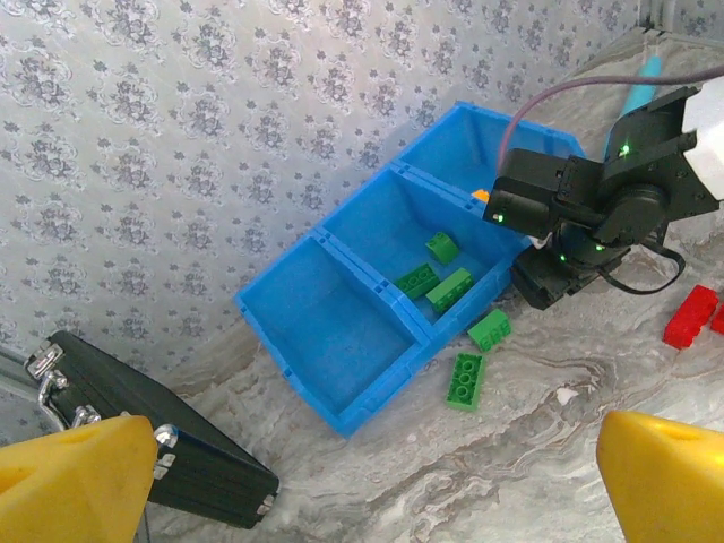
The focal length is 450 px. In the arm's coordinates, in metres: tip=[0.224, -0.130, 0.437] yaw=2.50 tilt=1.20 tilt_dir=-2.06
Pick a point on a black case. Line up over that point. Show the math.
Black case: at (207, 477)
Spot straight below the gripper: below the image
Error right in the image ≈ -0.288 m
Error up in the image ≈ 0.102 m
Image right, in the arm's axes = (cos(yaw), sin(yaw)) = (cos(2.50), sin(2.50)) = (-0.801, 0.598)
Image up, in the arm's axes = (-sin(yaw), cos(yaw)) = (-0.598, -0.801)
Move = error right × image right + error up × image up = -0.288 × (-0.801, 0.598) + 0.102 × (-0.598, -0.801) = (0.170, -0.254) m
Target = tip + move = (0.224, -0.130) + (0.170, -0.254) = (0.394, -0.384) m
Distance to move = √(0.170² + (-0.254)²) = 0.306 m
Lined up before moving (within 0.02 m)? 0.306 ≥ 0.02, so no
